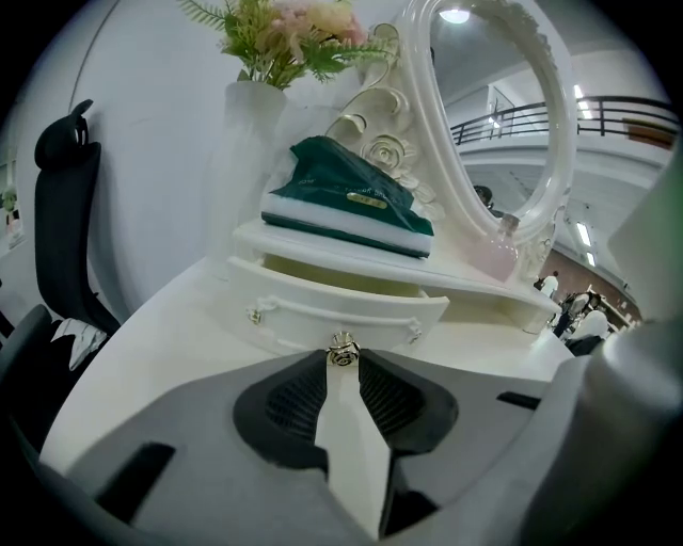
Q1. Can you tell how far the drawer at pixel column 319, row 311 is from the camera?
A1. about 10 centimetres

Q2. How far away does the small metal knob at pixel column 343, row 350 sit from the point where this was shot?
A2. about 11 centimetres

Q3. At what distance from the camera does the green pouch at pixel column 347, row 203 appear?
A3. about 12 centimetres

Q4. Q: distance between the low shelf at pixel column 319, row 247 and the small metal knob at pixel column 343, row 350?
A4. about 8 centimetres

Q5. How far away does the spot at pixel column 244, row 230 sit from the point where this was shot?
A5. about 11 centimetres

